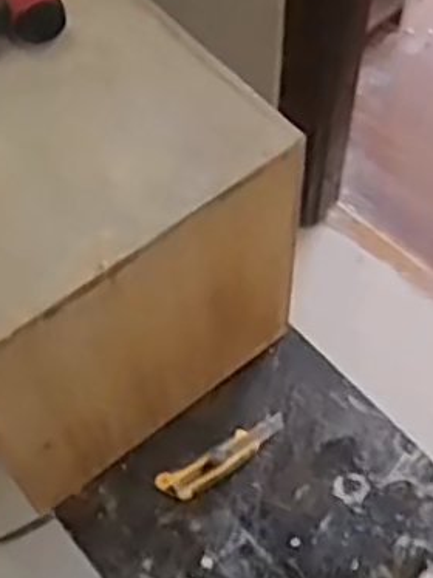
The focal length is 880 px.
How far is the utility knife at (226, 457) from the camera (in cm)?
110.0
